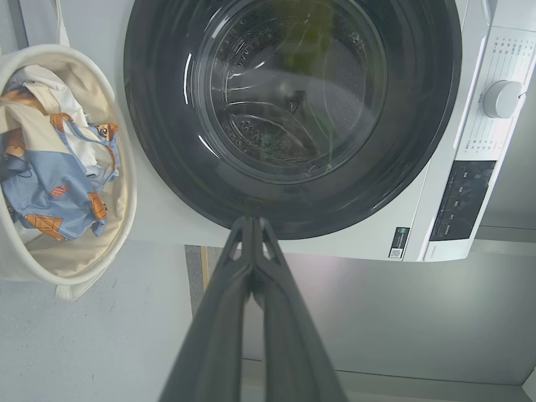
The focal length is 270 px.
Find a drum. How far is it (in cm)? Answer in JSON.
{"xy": [295, 117], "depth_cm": 47.6}
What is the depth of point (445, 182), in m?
0.46
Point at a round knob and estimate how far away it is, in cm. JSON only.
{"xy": [501, 99], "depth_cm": 39.6}
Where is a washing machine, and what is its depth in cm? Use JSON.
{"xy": [505, 49], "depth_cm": 37.1}
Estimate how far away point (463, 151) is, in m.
0.44
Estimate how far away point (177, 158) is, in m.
0.47
